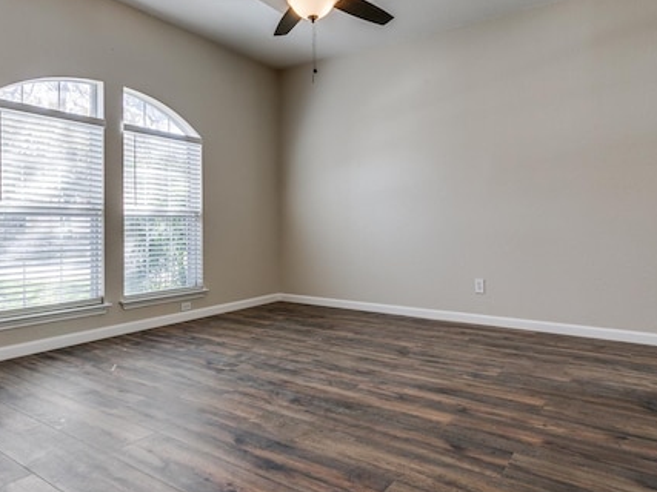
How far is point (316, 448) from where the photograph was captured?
2.12m

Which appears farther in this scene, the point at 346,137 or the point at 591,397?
the point at 346,137

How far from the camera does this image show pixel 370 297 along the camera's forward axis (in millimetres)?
5336

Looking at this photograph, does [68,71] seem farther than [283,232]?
No

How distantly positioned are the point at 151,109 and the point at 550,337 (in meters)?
4.19

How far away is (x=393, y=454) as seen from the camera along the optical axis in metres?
2.08

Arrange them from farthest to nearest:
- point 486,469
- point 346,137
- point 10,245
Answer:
point 346,137 → point 10,245 → point 486,469

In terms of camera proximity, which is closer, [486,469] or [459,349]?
[486,469]

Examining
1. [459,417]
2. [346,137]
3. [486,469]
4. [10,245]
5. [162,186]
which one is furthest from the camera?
[346,137]

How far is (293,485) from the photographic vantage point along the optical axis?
1815 millimetres

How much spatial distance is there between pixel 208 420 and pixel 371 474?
908 mm

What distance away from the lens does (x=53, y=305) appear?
3.55 m

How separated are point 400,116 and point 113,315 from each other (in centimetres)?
353

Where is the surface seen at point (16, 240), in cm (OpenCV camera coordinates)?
(-236, -4, 330)

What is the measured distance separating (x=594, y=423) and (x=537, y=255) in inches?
85.7

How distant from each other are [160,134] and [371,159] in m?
2.30

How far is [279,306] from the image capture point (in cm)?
560

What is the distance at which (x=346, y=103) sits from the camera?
5.38 m

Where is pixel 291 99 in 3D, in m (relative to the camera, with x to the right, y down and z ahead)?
(-0.48, -1.88, 5.81)

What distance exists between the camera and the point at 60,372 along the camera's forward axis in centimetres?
303

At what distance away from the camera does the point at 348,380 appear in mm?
3040

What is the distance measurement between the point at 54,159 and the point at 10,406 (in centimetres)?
195

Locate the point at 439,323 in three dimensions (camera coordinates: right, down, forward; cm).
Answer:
(107, 76, 474)
